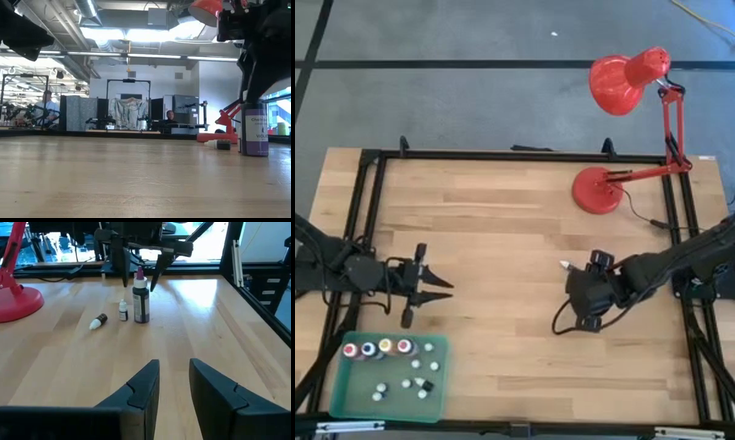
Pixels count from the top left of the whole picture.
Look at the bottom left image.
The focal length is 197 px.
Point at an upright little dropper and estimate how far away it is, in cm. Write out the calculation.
Pixel: (123, 311)
Edges: (123, 299), (123, 321)
Size in the image = 321 - 299 = 22 px
Actual size ≈ 4.7 cm
Depth = focal length · actual size / size in the image = 197 · 4.7 / 22 = 42.1 cm
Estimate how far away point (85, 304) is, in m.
0.502
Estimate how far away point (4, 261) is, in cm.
44.9
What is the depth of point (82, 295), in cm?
54.5
